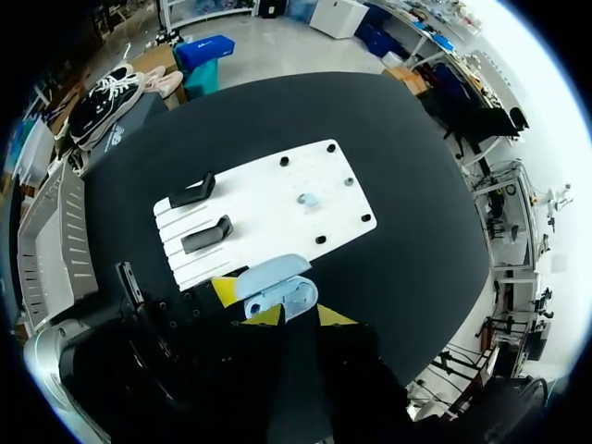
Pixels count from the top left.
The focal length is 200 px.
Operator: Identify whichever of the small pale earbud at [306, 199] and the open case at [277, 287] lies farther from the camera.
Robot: small pale earbud
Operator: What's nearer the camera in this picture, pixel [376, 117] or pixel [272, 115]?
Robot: pixel [272, 115]
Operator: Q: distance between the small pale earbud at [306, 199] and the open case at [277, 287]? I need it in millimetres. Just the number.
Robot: 143
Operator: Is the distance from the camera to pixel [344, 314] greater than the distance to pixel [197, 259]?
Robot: yes
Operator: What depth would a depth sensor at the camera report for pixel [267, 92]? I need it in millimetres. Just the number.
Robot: 288
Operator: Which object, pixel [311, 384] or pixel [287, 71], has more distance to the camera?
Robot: pixel [287, 71]
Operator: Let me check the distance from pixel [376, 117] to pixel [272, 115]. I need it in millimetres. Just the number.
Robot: 216
